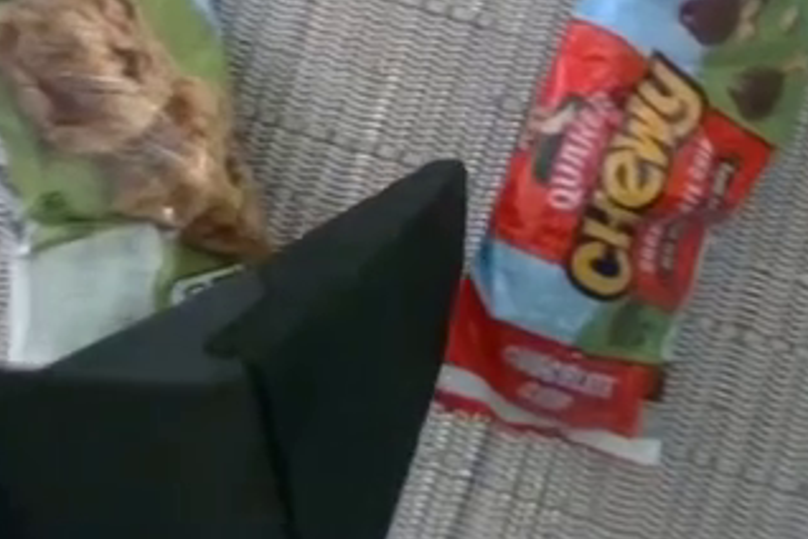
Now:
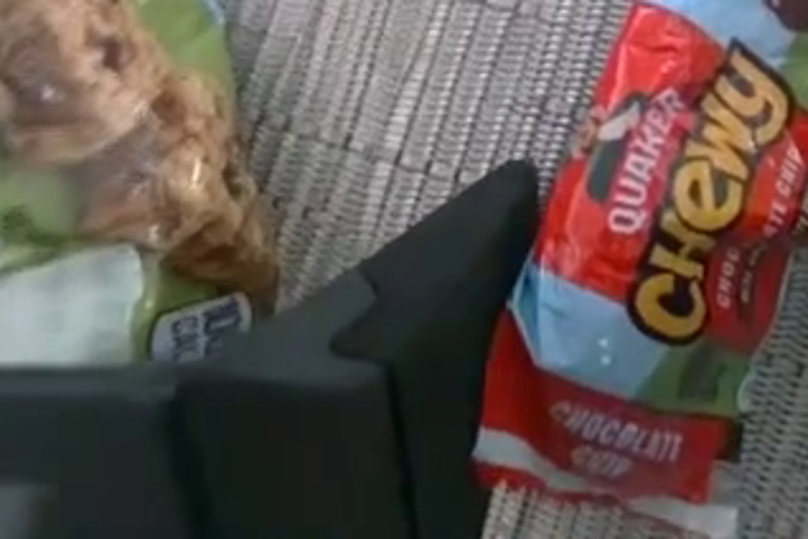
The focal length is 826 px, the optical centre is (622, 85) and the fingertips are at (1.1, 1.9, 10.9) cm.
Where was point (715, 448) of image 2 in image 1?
[642, 390]
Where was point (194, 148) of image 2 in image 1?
[200, 142]
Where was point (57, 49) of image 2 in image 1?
[85, 59]
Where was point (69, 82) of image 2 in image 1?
[97, 87]
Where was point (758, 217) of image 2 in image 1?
[674, 197]
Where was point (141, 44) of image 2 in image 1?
[154, 54]
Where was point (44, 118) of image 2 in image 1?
[76, 117]
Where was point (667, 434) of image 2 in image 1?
[601, 375]
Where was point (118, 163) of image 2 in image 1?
[138, 155]
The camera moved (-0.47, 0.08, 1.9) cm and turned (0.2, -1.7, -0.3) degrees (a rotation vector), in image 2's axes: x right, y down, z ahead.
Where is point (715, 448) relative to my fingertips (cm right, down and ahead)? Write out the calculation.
Same point in image 1: (642, 390)
Lens distortion: small
Without the rotation = (642, 390) rotated by (-0.2, 1.7, 0.3) degrees = (665, 394)
Parallax in y = 394 − 448 = -54 px
Pixels from centre = 394 − 85 = 309 px
Depth = (focal length × move down − pixels from centre × move ahead) ÷ parallax = (826 × 0.08 − 309 × 1.9) ÷ (-54) = (66.08 − 587.1) ÷ (-54) = -521.02 ÷ (-54) = 9.6 cm
Right of the camera = (x − centre x) × depth ÷ focal length = (715 − 622) × 9.6 ÷ 826 = 1.1 cm
Down from the camera = (y − centre y) × depth ÷ focal length = (448 − 85) × 9.6 ÷ 826 = 4.2 cm
From the fingertips = (right, down, depth) − fingertips = (1.1, 4.2, 9.6) − (1.1, 1.9, 10.9) = (0.0, 2.3, -1.3) cm
Between the fingers? no
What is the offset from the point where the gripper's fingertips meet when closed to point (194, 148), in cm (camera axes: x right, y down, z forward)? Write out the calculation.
Same point in image 1: (200, 142)
Lens distortion: small
Without the rotation = (200, 142) rotated by (-0.2, 1.7, 0.3) degrees = (230, 142)
Parallax in x = 230 − 194 = 36 px
Pixels from centre = 230 − 622 = -392 px
Depth = (focal length × move right − pixels from centre × move ahead) ÷ parallax = (826 × (-0.47) − (-392) × 1.9) ÷ 36 = (-388.22 − (-744.8)) ÷ 36 = 356.58 ÷ 36 = 9.9 cm
Right of the camera = (x − centre x) × depth ÷ focal length = (194 − 622) × 9.9 ÷ 826 = -5.1 cm
Down from the camera = (y − centre y) × depth ÷ focal length = (148 − 85) × 9.9 ÷ 826 = 0.8 cm
From the fingertips = (right, down, depth) − fingertips = (-5.1, 0.8, 9.9) − (1.1, 1.9, 10.9) = (-6.2, -1.1, -1.0) cm
Between the fingers? no
